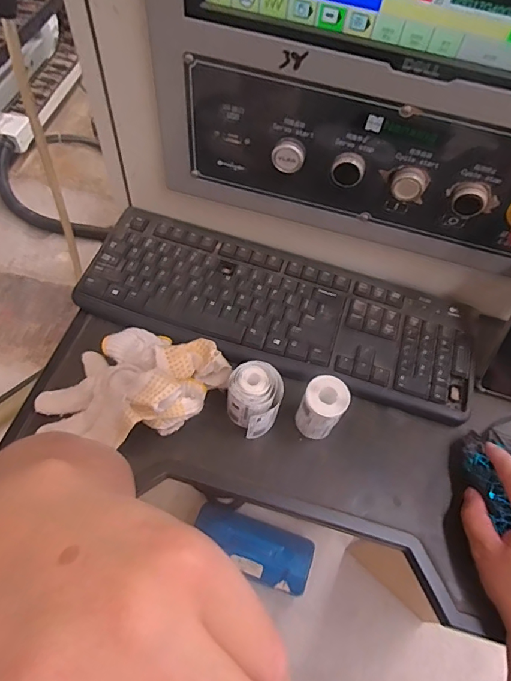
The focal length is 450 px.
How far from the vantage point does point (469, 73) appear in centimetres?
33.0

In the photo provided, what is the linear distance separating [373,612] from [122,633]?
4.938 ft

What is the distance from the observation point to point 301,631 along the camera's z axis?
132.0 centimetres

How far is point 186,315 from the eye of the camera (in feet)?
1.633

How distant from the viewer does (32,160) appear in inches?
83.55

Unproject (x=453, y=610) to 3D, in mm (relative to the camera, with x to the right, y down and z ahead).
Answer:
(169, 231, 387)

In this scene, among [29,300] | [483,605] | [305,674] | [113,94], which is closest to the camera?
[483,605]

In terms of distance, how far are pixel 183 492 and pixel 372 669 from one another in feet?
2.422

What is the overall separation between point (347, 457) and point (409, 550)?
97 millimetres

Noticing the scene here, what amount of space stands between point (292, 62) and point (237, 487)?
369 mm

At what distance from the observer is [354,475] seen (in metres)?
0.445

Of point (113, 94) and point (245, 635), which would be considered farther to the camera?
point (113, 94)

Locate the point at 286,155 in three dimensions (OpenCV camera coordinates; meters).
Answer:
(0.028, -0.166, 0.408)

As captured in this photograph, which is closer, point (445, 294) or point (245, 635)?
point (245, 635)

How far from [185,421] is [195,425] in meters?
0.017

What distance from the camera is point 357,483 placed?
1.449ft

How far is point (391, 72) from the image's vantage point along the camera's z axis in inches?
13.33

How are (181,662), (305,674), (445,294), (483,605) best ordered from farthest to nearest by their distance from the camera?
(305,674) → (445,294) → (483,605) → (181,662)

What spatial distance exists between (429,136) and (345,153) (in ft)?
0.227

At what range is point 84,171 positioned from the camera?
2.113 meters

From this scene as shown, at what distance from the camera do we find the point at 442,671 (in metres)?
1.252

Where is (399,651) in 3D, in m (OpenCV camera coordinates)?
(0.413, 0.892, 1.298)
